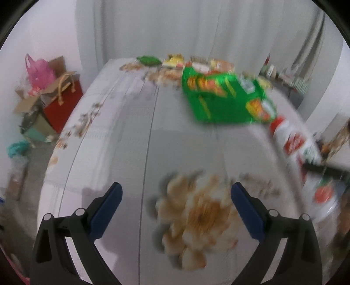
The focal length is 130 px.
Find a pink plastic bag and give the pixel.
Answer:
(41, 72)

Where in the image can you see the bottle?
(300, 149)

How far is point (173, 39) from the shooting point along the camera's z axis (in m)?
0.716

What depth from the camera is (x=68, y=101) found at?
2.321 feet

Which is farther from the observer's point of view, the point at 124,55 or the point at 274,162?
the point at 124,55

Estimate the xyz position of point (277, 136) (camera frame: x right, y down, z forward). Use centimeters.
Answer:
(18.5, -1.9, 19.0)

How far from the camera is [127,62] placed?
0.370 m

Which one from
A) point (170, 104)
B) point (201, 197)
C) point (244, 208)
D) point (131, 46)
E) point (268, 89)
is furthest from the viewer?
point (131, 46)

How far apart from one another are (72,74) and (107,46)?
358mm

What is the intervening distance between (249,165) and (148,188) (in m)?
0.143

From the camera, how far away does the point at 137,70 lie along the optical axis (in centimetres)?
32.5

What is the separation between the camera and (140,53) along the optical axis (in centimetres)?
79.0

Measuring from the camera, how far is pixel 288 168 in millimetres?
177

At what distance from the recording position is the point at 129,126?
0.193 metres

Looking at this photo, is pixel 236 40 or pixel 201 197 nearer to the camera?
pixel 201 197

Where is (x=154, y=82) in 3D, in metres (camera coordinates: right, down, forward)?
(-0.047, -0.152, 0.285)

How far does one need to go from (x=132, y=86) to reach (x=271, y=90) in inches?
19.46

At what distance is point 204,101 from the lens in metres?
0.224

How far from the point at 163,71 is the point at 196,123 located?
0.223 metres
